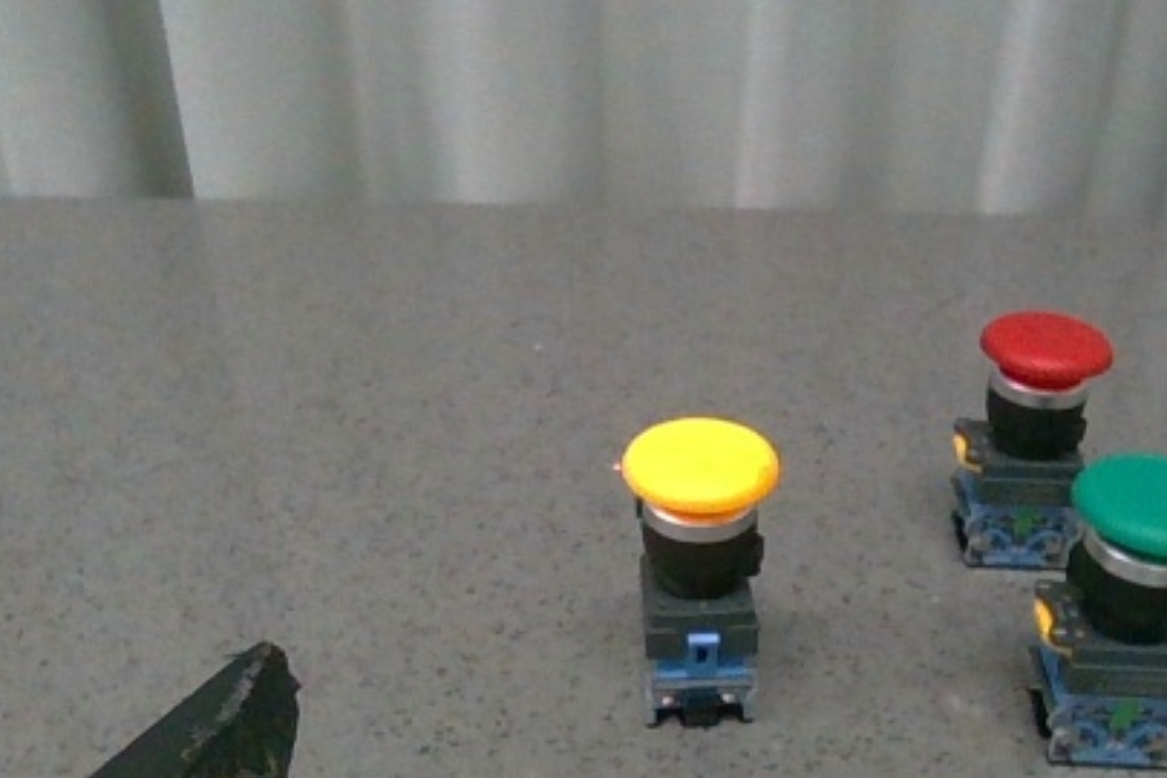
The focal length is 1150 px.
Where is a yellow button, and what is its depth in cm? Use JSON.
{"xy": [695, 468], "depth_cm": 28.5}
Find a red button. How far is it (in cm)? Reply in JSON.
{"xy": [1041, 347], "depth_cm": 34.1}
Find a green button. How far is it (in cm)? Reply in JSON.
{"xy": [1156, 505], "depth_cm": 26.1}
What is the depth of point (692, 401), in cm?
46.8
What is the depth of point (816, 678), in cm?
32.5
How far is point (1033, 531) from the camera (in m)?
0.363
